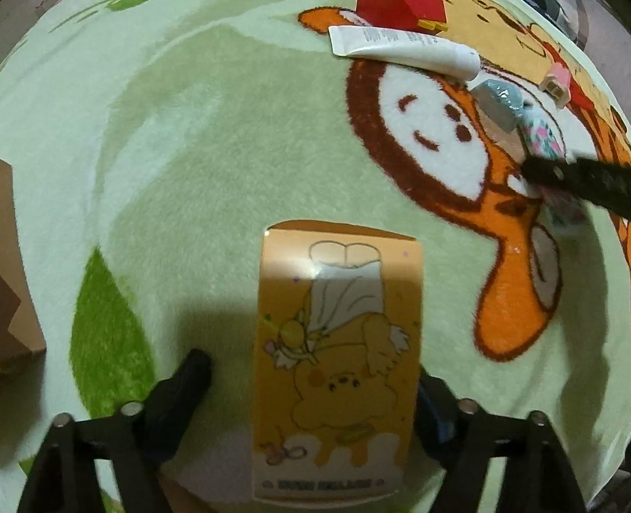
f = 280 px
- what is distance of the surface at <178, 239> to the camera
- ~10.4 cm
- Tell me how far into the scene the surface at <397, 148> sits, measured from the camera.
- ~12.7 cm
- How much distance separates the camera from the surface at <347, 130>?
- ~12.4 cm
